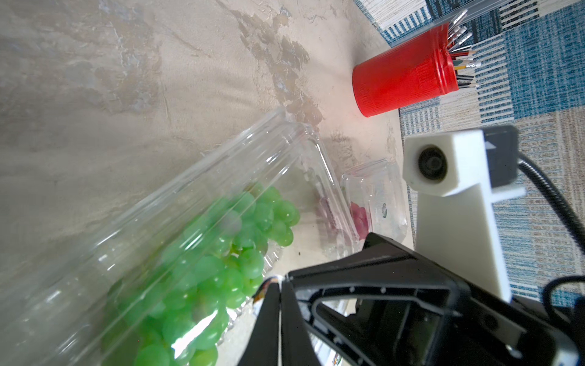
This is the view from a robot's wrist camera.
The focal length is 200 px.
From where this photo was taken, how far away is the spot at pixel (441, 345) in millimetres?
Approx. 101 millimetres
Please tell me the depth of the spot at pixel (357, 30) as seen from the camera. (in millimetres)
Approx. 462 millimetres
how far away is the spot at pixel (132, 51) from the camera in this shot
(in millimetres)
Approx. 147 millimetres
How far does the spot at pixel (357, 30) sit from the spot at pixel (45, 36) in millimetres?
Approx. 518 millimetres
